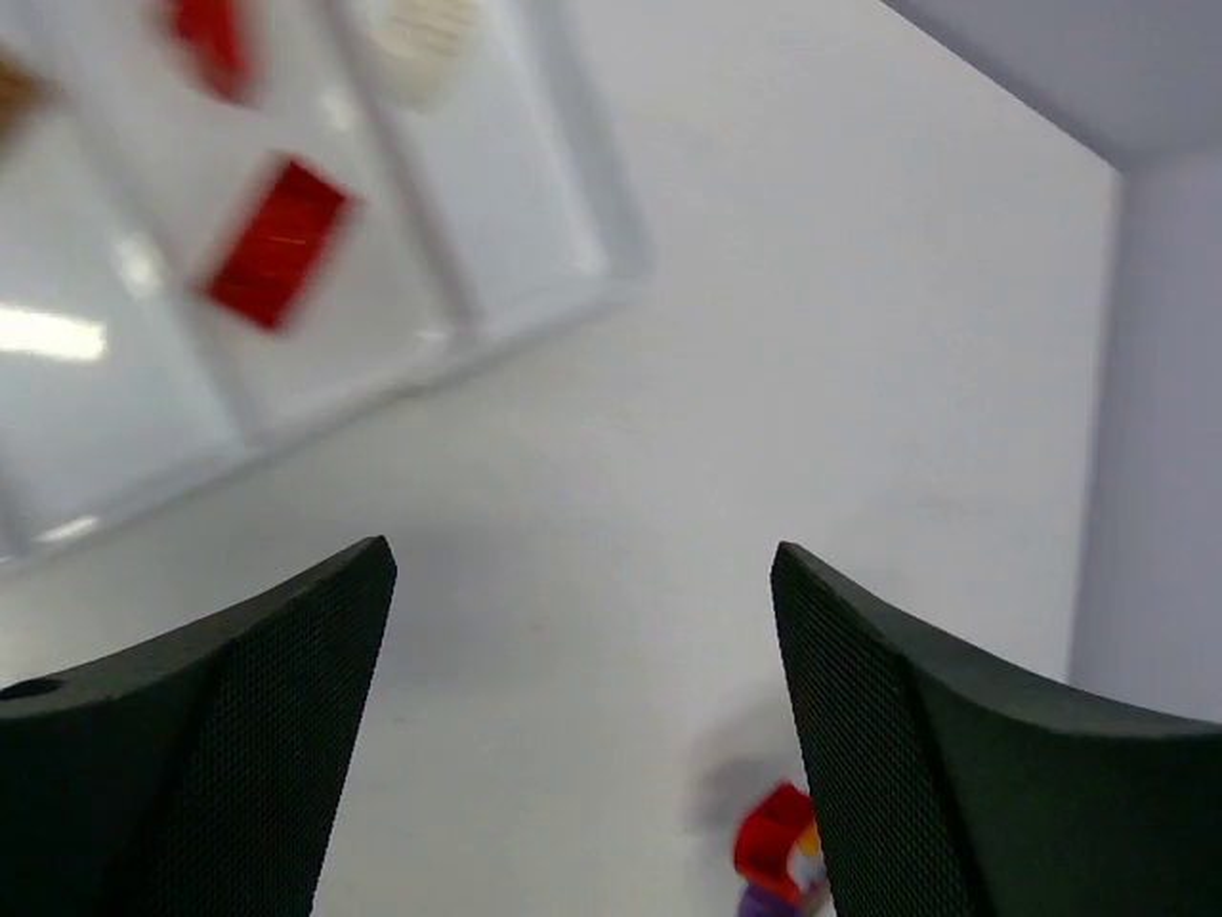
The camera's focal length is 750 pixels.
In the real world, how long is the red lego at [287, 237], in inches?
2.4in
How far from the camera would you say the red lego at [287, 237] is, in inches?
11.0in
